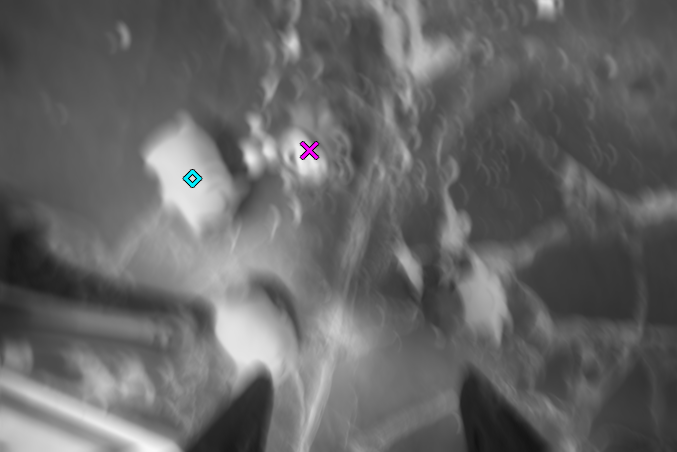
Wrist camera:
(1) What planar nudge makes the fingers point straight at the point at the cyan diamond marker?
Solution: 0.073 meters to the left and 0.055 meters up to line up with the point at the cyan diamond marker.
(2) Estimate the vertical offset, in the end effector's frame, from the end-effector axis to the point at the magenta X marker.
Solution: 0.065 meters up relative to the gripper axis.
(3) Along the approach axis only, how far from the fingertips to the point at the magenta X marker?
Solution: Roughly 0.059 meters.
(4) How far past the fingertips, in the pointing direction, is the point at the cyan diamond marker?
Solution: Approx. 0.052 meters.
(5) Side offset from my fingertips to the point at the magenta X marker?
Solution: Around 0.022 meters to the left.
